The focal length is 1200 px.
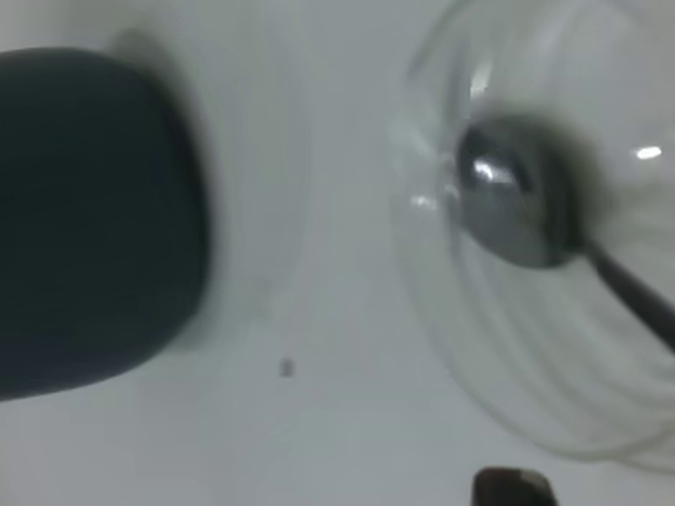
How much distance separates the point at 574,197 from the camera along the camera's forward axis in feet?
0.674

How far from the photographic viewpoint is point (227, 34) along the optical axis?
0.977 ft

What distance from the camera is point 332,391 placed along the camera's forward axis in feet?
0.943

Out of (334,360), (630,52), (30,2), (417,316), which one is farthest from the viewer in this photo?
(30,2)

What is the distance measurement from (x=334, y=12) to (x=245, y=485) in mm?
141

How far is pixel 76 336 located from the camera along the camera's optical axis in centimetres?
30.3

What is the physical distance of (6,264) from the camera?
0.933ft

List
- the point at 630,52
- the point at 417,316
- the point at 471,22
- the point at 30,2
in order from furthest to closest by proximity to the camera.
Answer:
1. the point at 30,2
2. the point at 417,316
3. the point at 471,22
4. the point at 630,52

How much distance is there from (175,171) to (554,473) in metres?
0.135

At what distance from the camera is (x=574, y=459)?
222 millimetres

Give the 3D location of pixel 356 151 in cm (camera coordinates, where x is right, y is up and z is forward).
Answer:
(0.4, 2.2, 26.0)

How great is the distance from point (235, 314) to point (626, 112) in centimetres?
15.1

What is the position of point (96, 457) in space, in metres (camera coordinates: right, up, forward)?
(-0.085, -0.072, 0.429)

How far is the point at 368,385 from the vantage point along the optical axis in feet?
0.898

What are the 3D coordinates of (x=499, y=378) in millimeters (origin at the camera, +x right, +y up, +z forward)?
(31, -24, 235)

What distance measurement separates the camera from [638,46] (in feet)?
0.626

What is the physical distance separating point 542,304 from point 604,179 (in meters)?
0.030

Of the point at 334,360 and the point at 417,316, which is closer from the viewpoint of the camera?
the point at 417,316

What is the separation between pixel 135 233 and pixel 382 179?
78mm

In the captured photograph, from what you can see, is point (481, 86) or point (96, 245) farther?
point (96, 245)

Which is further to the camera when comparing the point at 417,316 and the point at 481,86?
the point at 417,316

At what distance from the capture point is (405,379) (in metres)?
0.261

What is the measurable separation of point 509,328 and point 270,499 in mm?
119
